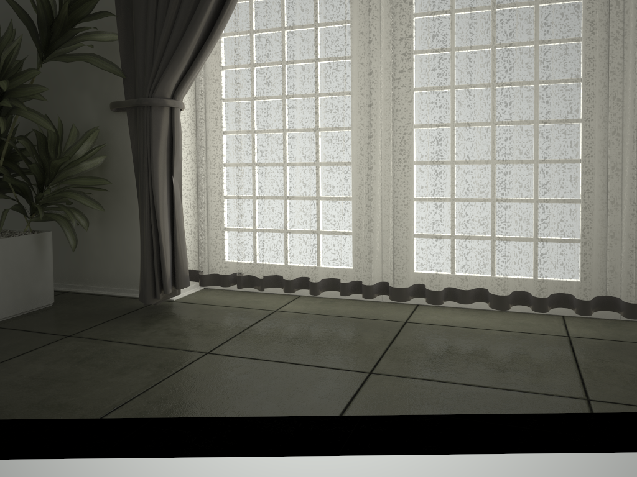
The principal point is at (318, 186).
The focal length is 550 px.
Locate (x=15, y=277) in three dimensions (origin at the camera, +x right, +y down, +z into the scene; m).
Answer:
(-1.33, 0.40, 2.41)

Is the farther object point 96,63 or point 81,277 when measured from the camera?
point 81,277

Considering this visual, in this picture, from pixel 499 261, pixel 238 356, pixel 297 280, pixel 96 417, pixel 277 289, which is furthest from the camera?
pixel 277 289

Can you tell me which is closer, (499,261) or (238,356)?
(238,356)

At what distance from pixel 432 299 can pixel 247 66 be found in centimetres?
129

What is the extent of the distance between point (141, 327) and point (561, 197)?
1.73m

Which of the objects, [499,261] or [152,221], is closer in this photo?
[499,261]

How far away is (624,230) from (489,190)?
0.49m

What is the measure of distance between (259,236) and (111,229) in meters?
0.89

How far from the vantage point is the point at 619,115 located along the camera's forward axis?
2.00 meters

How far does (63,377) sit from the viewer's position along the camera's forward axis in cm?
171

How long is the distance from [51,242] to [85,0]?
1119 millimetres

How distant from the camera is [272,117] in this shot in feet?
8.01

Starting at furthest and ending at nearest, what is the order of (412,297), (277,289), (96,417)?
(277,289)
(412,297)
(96,417)

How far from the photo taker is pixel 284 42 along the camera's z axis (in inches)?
93.0

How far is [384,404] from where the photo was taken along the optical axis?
150 centimetres

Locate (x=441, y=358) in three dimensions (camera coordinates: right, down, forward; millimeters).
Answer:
(411, 577, 1839)

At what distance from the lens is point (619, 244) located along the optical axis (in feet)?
6.60

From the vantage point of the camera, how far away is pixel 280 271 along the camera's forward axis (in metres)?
2.47

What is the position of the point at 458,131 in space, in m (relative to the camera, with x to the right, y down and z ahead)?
(0.56, -0.22, 2.18)

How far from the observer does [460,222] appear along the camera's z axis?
217 centimetres

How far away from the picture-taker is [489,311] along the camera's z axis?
7.93 feet

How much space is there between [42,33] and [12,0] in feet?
0.62
